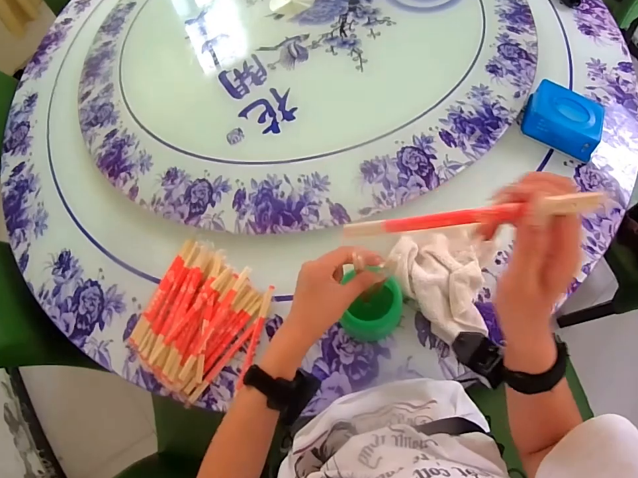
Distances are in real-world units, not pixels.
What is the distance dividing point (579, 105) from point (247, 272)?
2.245ft

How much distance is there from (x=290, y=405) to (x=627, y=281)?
0.977 metres

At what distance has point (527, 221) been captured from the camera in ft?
0.735

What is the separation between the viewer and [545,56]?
29.03 inches

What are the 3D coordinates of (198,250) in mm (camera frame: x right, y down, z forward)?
(-207, 21, 677)

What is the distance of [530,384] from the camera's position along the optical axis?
29.9cm

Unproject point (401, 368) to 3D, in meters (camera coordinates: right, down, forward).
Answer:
(0.123, 0.201, 0.596)

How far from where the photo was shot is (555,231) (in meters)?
0.218

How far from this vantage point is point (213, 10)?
2.110m

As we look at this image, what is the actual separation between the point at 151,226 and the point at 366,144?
0.420 m

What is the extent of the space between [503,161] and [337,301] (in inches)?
17.11

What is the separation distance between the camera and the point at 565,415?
0.322m

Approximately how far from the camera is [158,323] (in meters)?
0.649

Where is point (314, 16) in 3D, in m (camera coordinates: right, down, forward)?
(-0.024, -0.495, 0.816)

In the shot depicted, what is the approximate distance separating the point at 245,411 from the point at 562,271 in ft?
1.068

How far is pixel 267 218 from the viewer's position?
68.1 cm

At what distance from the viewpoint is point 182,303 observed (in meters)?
0.648

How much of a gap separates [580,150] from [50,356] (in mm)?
1168
